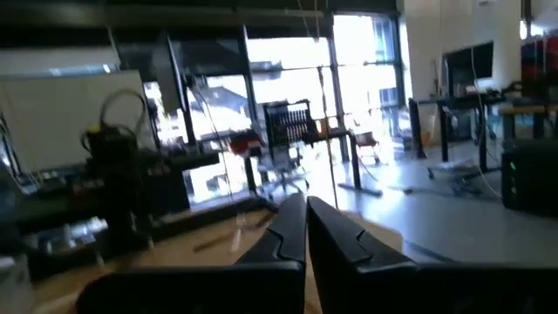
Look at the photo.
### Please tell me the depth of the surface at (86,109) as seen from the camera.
2.57 metres

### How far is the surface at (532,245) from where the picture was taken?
1.90 metres

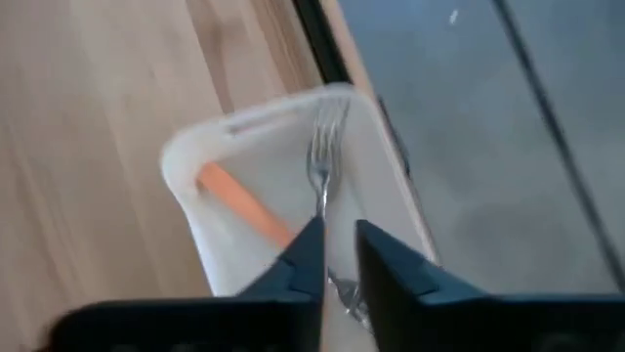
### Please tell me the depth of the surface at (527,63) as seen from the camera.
1.29 metres

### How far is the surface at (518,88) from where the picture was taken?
1.26 metres

